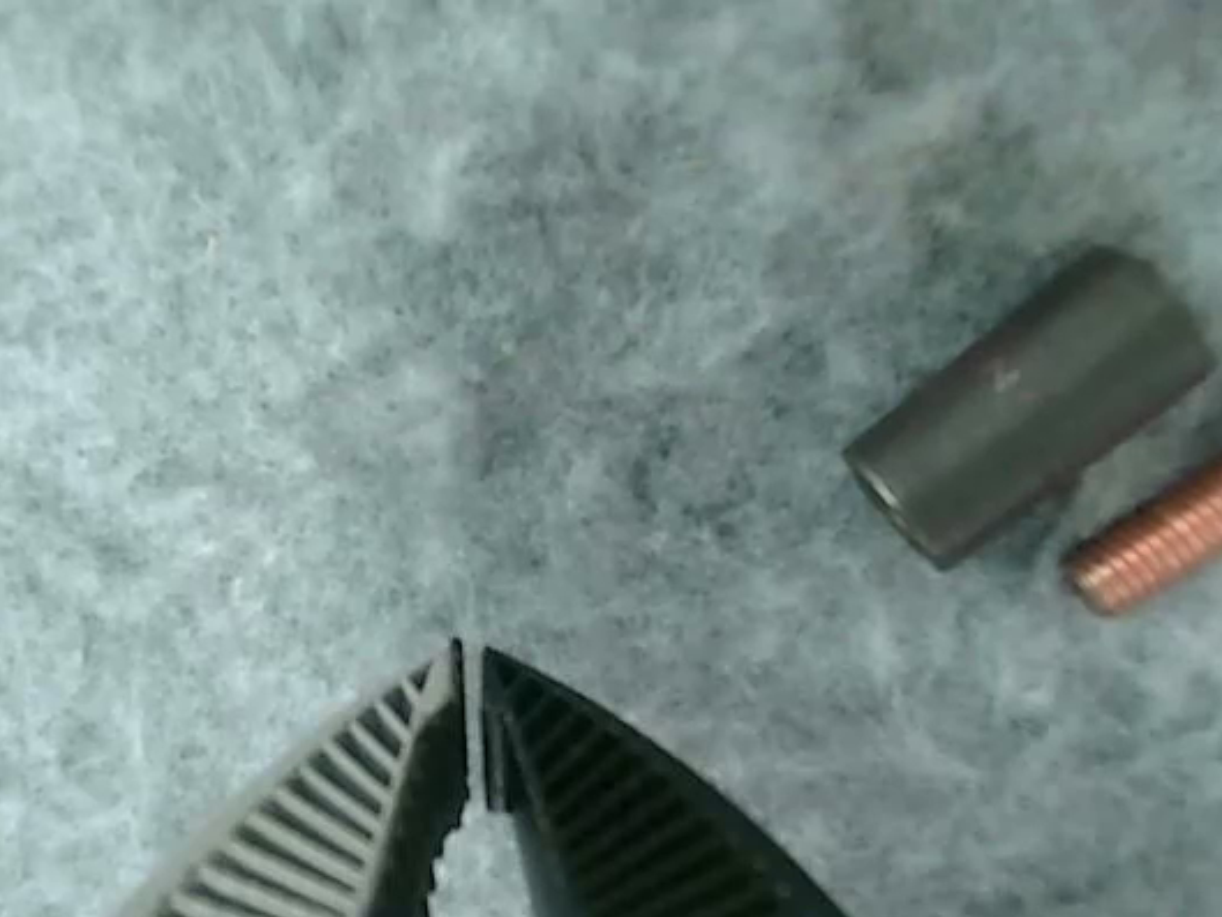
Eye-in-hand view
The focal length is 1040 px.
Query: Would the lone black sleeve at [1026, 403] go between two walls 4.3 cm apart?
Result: yep
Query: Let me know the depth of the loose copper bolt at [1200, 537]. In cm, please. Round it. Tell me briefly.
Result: The loose copper bolt at [1200, 537] sits 11 cm from the camera.
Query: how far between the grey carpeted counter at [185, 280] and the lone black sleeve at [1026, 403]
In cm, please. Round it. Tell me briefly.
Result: Straight-line distance, the grey carpeted counter at [185, 280] to the lone black sleeve at [1026, 403]: 9 cm.
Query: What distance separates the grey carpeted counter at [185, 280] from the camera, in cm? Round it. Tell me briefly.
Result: The grey carpeted counter at [185, 280] appears at a camera distance of 12 cm.
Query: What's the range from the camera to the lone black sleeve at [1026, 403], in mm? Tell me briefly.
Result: The lone black sleeve at [1026, 403] has a depth from the camera of 106 mm.
